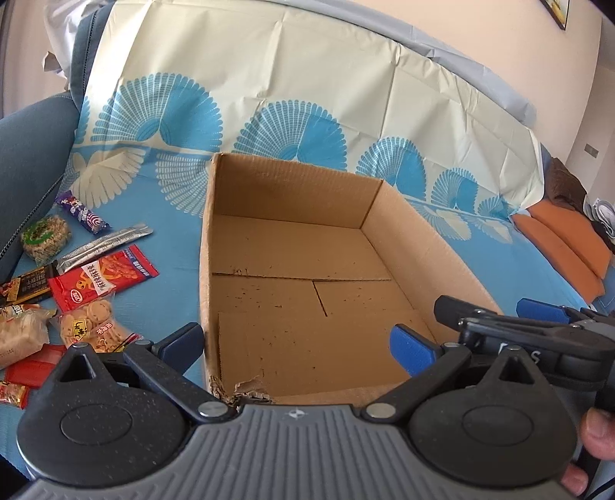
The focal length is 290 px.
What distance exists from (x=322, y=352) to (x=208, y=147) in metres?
0.436

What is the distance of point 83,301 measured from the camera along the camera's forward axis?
25.2 centimetres

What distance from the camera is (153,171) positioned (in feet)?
1.535

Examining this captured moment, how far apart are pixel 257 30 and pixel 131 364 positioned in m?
0.666

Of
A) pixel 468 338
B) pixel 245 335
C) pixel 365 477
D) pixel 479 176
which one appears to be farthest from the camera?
pixel 479 176

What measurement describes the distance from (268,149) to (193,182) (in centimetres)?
17.2

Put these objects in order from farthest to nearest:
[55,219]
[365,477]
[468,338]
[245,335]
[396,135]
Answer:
[396,135] → [55,219] → [245,335] → [468,338] → [365,477]

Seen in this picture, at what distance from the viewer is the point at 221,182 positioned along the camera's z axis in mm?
396

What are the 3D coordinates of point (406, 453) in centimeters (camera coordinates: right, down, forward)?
(2.2, 4.1, 4.6)

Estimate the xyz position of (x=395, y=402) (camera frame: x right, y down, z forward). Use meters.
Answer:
(0.024, 0.037, 0.063)

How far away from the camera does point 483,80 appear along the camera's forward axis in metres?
0.729

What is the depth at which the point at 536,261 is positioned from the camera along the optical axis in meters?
0.764

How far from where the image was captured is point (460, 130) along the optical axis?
2.442ft

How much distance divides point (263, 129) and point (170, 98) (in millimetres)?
207

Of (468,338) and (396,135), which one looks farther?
(396,135)

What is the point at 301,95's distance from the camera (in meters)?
0.557

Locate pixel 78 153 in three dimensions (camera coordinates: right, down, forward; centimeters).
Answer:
(-42.8, -20.2, 40.5)

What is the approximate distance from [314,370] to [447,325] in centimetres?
14.9

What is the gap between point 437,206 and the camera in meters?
0.817

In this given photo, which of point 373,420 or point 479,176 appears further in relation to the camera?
point 479,176

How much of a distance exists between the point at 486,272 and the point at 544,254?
0.565 meters

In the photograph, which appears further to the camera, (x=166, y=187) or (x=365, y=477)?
(x=166, y=187)

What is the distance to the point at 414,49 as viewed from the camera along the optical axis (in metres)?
0.610
